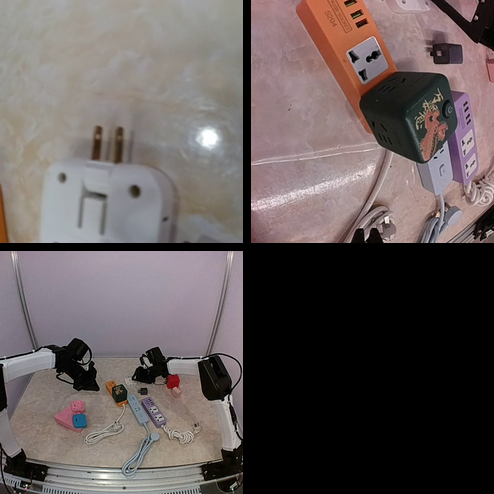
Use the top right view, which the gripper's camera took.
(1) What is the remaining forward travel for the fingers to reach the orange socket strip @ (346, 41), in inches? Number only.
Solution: 4.7
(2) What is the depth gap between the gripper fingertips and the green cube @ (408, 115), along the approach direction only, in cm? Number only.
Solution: 6.6
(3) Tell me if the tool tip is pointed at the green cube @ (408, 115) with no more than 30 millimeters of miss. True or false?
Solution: False.
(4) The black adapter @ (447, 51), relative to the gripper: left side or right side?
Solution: right
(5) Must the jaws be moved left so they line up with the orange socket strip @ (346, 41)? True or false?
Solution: True.
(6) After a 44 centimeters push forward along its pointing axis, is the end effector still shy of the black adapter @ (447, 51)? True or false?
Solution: False.
